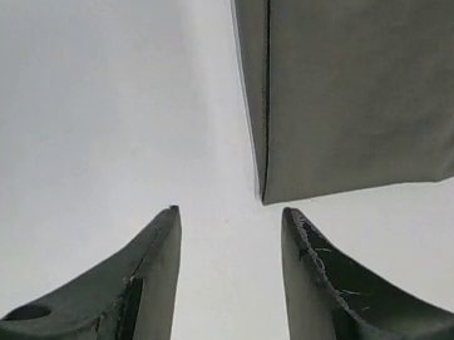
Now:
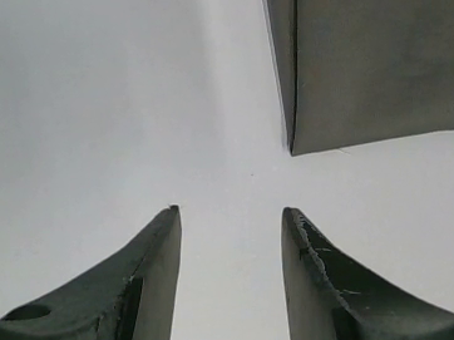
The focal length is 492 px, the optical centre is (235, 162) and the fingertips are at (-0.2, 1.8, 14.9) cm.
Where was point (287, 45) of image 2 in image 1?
[260, 106]
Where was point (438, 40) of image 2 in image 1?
[397, 103]
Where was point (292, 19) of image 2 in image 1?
[265, 84]
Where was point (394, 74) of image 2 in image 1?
[358, 133]
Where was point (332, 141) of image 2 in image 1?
[301, 191]
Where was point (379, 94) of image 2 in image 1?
[344, 150]
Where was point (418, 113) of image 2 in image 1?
[380, 167]
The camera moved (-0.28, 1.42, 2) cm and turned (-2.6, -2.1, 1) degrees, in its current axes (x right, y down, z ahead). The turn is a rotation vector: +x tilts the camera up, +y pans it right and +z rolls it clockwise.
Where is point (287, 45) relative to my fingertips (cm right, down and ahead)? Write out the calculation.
Match in image 1: (260, 106)
Lens distortion: small
Corrected for the turn = (260, 106) rotated by (2.6, 2.1, -1) degrees = (277, 82)
Shift in y = 82 − 45 = 37 px
Pixels from centre = 82 − 162 = -80 px
Depth = (focal length × move down − pixels from centre × move ahead) ÷ shift = (492 × 1.42 − (-80) × 2) ÷ 37 = (698.64 − (-160)) ÷ 37 = 858.64 ÷ 37 = 23.2 cm
Right of the camera = (x − centre x) × depth ÷ focal length = (287 − 235) × 23.2 ÷ 492 = 2.5 cm
Down from the camera = (y − centre y) × depth ÷ focal length = (45 − 162) × 23.2 ÷ 492 = -5.5 cm
Offset = (right, down, depth) − fingertips = (2.5, -5.5, 23.2) − (-0.2, 1.8, 14.9) = (2.7, -7.3, 8.3) cm
Between the fingers? no
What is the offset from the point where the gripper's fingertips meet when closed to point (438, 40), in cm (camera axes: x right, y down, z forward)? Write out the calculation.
Match in image 1: (397, 103)
Lens distortion: small
Corrected for the turn = (397, 103) rotated by (2.6, 2.1, -1) degrees = (417, 76)
Shift in y = 76 − 40 = 36 px
Pixels from centre = 76 − 162 = -86 px
Depth = (focal length × move down − pixels from centre × move ahead) ÷ shift = (492 × 1.42 − (-86) × 2) ÷ 36 = (698.64 − (-172)) ÷ 36 = 870.64 ÷ 36 = 24.2 cm
Right of the camera = (x − centre x) × depth ÷ focal length = (438 − 235) × 24.2 ÷ 492 = 10.0 cm
Down from the camera = (y − centre y) × depth ÷ focal length = (40 − 162) × 24.2 ÷ 492 = -6.0 cm
Offset = (right, down, depth) − fingertips = (10.0, -6.0, 24.2) − (-0.2, 1.8, 14.9) = (10.2, -7.8, 9.3) cm
Between the fingers? no
